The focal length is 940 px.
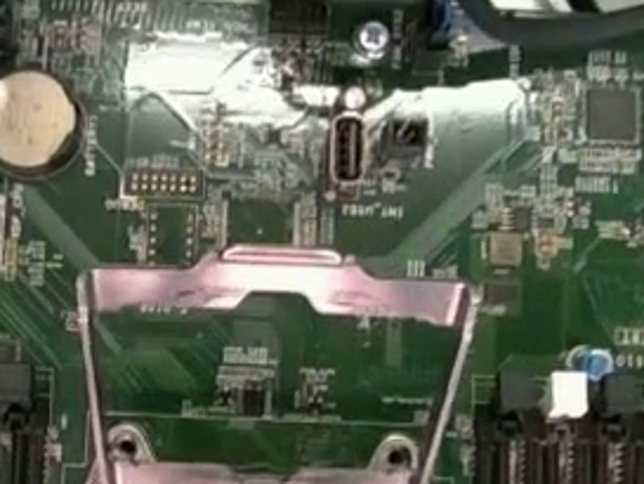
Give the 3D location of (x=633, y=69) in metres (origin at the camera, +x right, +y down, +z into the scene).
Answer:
(0.066, -0.037, 0.209)

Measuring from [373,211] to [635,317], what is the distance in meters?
0.059

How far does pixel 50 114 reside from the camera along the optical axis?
0.618ft

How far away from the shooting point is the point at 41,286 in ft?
0.620

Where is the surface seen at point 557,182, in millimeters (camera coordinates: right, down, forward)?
(49, -12, 204)

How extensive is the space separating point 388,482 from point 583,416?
41 millimetres

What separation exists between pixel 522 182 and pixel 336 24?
0.052 meters

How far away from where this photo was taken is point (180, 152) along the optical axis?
0.644 feet

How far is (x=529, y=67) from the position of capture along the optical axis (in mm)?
207

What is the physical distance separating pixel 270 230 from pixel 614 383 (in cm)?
7.4

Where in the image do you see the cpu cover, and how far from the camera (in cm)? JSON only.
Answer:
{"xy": [277, 291], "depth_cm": 19.3}

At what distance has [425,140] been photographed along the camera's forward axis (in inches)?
7.78

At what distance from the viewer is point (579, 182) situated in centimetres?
20.4

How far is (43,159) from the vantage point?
7.36 inches

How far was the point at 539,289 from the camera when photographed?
200 millimetres
